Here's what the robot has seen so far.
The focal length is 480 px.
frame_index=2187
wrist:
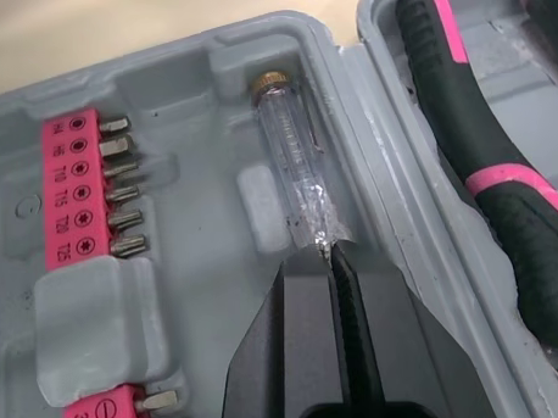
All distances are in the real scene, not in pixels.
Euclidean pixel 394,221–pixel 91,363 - 7.3 cm
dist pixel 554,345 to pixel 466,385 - 4.7 cm
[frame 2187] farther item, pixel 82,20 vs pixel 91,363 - pixel 82,20
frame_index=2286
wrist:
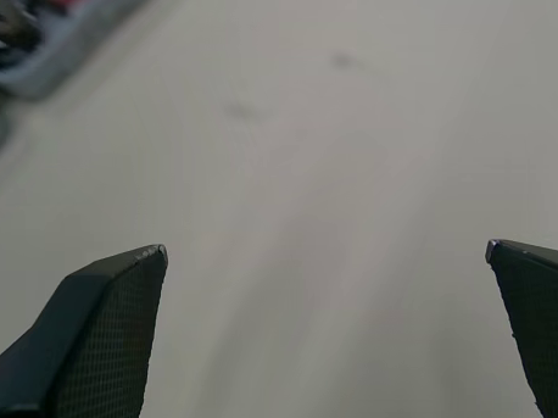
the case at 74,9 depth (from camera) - 24.7 cm
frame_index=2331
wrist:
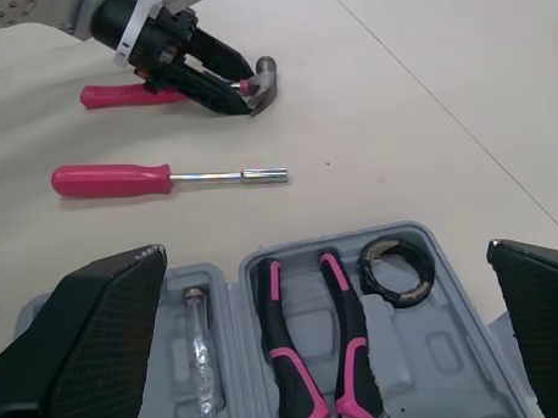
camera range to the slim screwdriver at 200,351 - 25.5 cm
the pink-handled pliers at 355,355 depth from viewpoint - 24.1 cm
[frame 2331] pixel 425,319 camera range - 26.5 cm
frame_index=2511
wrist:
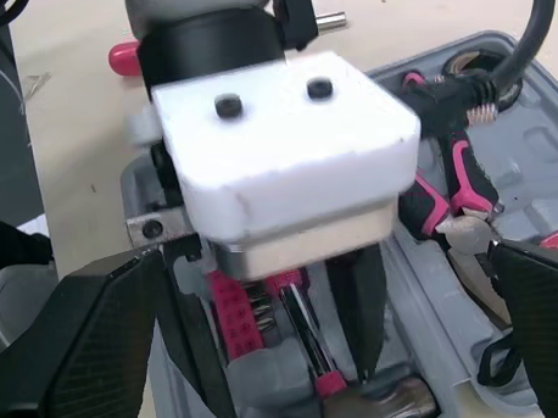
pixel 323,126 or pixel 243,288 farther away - pixel 243,288
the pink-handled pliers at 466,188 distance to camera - 23.4 cm
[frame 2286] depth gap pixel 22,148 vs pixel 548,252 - 14.6 cm
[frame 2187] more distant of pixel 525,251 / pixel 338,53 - pixel 338,53
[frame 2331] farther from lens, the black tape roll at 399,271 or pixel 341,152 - pixel 341,152
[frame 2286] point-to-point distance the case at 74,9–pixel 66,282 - 22.2 cm
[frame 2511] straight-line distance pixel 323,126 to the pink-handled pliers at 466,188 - 16.0 cm
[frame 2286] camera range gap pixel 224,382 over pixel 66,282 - 8.6 cm
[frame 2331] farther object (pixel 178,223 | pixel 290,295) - pixel 178,223
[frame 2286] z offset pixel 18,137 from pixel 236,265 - 5.5 cm
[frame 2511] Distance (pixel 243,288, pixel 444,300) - 9.3 cm
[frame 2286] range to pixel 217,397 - 15.5 cm
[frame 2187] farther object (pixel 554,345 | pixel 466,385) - pixel 554,345
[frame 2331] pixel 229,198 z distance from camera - 35.6 cm
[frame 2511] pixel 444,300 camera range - 21.2 cm
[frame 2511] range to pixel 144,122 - 15.0 cm
